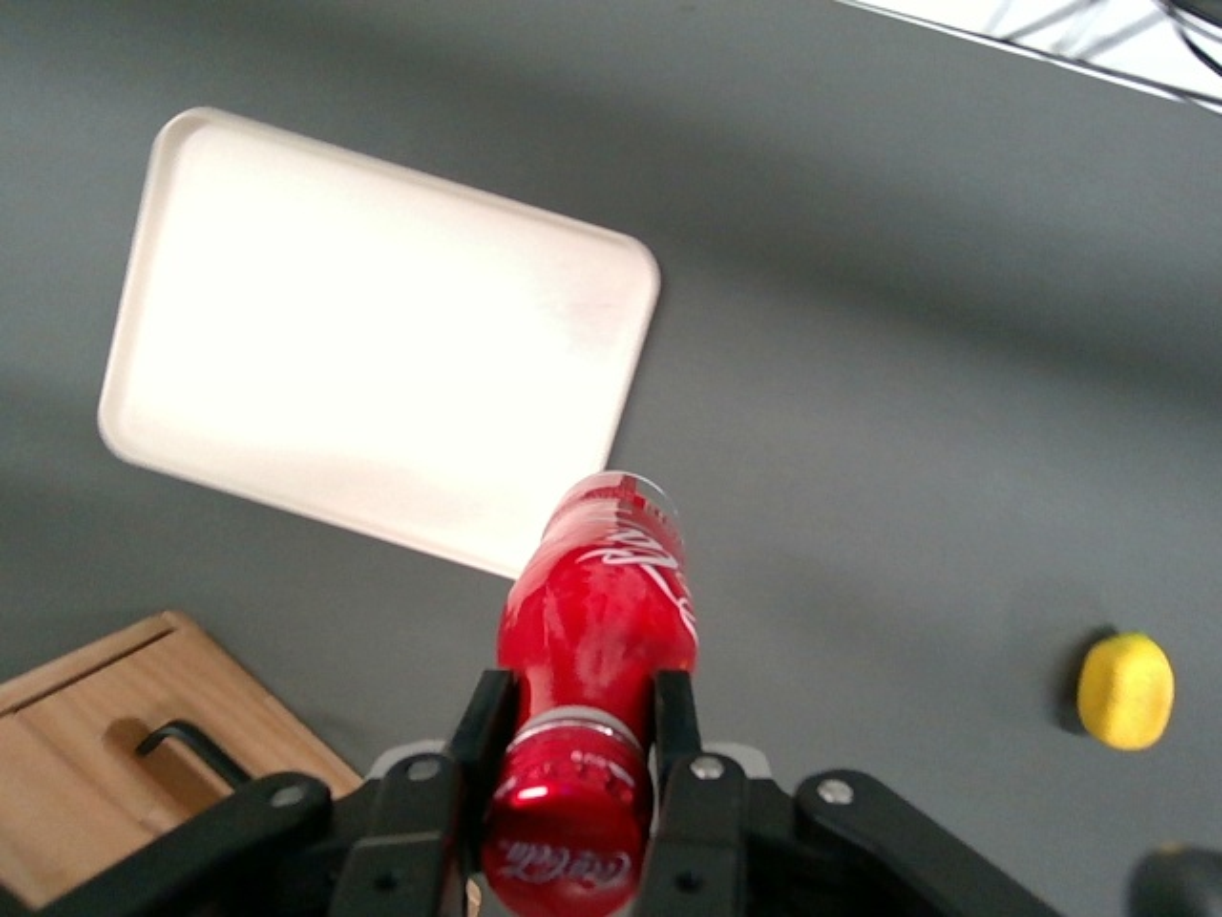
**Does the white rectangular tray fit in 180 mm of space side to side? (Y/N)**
N

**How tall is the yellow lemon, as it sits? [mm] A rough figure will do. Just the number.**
38

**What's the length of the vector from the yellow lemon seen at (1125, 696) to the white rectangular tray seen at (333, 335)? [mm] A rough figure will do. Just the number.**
634

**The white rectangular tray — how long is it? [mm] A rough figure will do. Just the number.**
377

